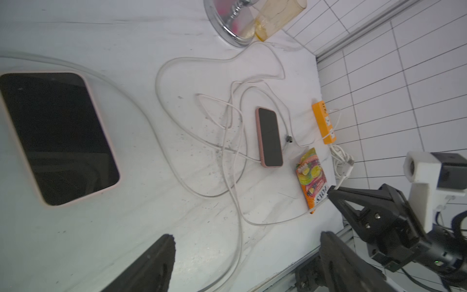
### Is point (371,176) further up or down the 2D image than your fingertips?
Up.

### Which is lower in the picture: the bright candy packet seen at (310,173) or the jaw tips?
The jaw tips.

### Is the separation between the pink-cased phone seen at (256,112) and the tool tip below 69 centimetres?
Yes.

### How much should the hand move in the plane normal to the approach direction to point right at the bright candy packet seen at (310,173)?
21.0 centimetres right, 20.2 centimetres down.

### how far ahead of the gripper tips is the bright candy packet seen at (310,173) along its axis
33.9 centimetres.

